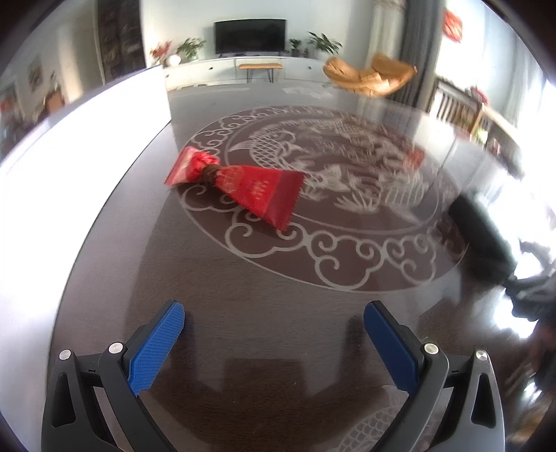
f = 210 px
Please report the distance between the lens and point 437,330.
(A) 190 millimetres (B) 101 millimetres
B
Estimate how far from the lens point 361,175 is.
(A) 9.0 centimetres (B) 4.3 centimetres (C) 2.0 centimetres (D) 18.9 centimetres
D
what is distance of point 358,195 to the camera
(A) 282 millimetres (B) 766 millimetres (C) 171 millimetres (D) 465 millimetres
C
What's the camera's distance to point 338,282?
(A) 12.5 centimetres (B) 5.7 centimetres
A
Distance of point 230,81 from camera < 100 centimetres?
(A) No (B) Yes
A
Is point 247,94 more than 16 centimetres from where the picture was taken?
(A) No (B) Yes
B
